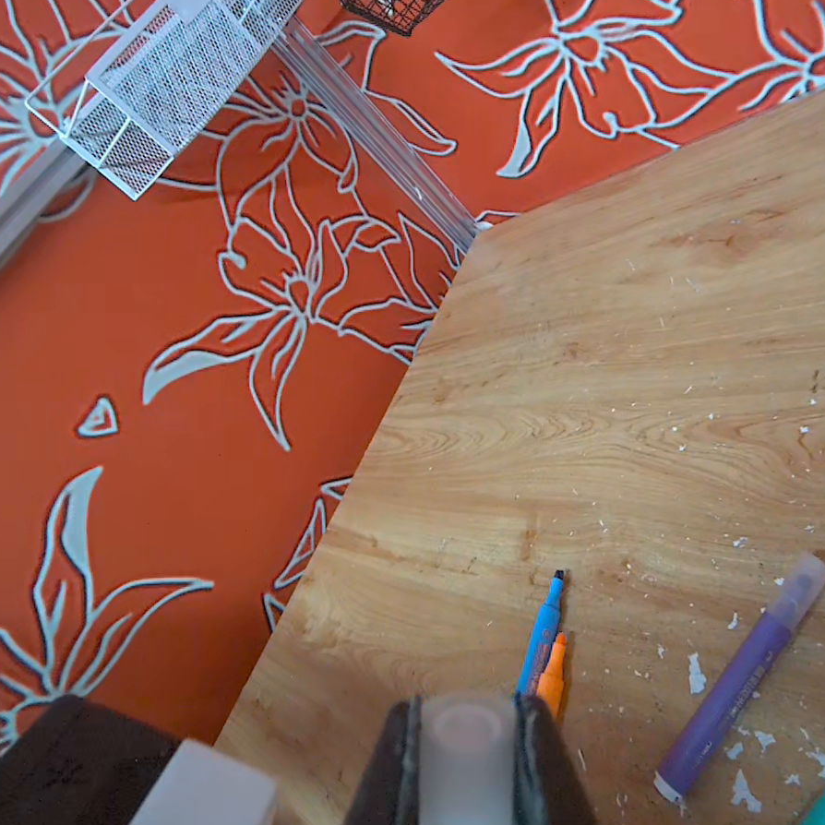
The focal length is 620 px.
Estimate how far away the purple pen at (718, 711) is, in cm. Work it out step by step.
Physical size ≈ 13.3 cm
Opposite edges: (663, 795), (820, 559)
Apparent size = √((820 - 663)² + (795 - 559)²) = 283 px
Distance = focal length × physical size / apparent size = 620 × 13.3 / 283 = 29.1 cm
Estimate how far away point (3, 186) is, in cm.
59.4
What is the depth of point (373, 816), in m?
0.067
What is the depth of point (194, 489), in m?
0.679
